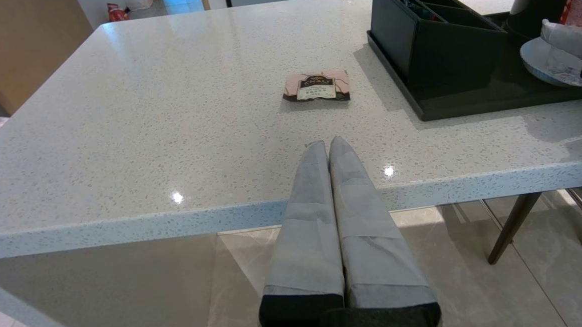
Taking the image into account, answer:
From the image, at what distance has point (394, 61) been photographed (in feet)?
1.47

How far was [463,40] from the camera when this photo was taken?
1.250ft

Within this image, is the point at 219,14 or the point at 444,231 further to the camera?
the point at 444,231

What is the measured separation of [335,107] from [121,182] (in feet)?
0.87

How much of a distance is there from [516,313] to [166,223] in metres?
1.17

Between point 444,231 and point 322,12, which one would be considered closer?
point 322,12

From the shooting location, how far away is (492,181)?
0.31 metres

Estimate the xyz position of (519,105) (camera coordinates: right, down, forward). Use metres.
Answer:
(0.268, -0.068, 0.375)

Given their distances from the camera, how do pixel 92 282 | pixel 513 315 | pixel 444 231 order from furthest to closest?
pixel 444 231, pixel 513 315, pixel 92 282

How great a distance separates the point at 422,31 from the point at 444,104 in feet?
0.29

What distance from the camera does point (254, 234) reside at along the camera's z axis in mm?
1346

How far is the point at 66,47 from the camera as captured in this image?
237.0cm

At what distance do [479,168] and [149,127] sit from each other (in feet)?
1.27

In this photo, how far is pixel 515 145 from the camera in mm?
334

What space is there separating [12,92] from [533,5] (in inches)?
91.07

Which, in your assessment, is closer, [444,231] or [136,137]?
[136,137]

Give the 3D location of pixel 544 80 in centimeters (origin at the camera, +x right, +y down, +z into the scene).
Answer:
(31.2, -10.2, 39.3)

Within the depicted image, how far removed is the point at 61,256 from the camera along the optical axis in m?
0.48

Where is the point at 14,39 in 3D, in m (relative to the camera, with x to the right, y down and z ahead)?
(-1.573, -0.707, 1.896)

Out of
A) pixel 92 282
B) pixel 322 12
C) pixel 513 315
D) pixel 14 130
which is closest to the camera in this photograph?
pixel 14 130

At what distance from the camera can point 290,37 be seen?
1.974 ft

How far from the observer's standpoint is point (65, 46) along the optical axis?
2.37 metres

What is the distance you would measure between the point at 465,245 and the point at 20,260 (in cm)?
127.5
